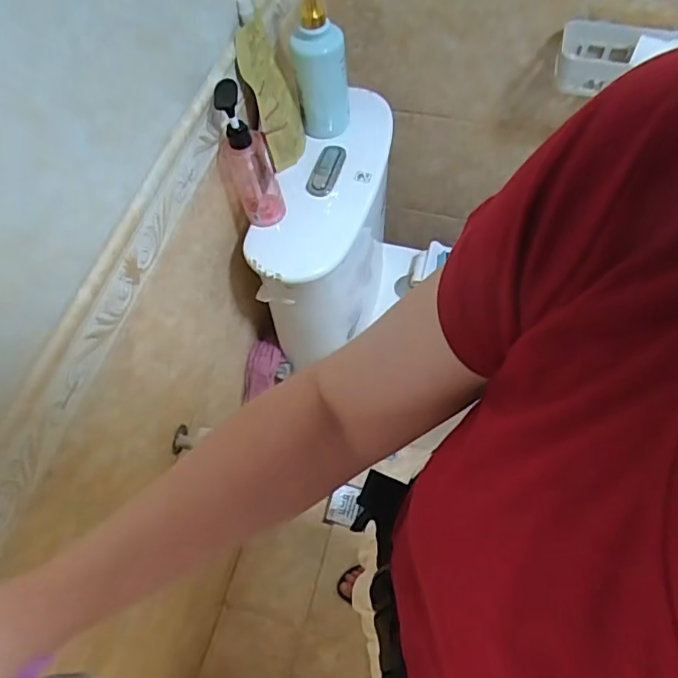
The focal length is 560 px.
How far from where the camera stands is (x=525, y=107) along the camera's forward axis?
3.863ft

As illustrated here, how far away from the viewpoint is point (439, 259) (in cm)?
122.2

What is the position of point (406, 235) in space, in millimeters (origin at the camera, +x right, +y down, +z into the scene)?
(199, -304, 1657)

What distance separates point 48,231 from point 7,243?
0.044 meters

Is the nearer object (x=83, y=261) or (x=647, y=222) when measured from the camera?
(x=647, y=222)

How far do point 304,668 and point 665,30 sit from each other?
4.587 feet

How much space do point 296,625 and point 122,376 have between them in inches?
34.77

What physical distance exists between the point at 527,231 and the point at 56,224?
421mm

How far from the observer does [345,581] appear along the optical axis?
1.263 metres

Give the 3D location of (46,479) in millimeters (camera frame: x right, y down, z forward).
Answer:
(-283, 136, 545)

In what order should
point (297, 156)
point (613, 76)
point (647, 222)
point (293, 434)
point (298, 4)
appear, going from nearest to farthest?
point (647, 222), point (293, 434), point (298, 4), point (297, 156), point (613, 76)

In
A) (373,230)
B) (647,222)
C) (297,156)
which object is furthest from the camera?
(373,230)

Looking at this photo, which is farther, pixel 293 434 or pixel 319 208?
pixel 319 208

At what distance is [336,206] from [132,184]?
0.370 m

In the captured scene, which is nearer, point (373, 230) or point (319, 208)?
point (319, 208)

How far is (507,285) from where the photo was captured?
0.236 meters

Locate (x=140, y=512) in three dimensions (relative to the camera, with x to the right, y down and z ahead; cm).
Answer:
(-11.0, 9.6, 31.3)

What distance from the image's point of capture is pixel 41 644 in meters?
0.294

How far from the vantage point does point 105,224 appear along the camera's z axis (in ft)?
1.802

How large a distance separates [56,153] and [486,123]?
97.1 centimetres

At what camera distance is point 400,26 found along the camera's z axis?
106.1 centimetres

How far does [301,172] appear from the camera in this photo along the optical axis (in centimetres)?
87.4

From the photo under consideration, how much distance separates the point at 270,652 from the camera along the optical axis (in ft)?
4.050
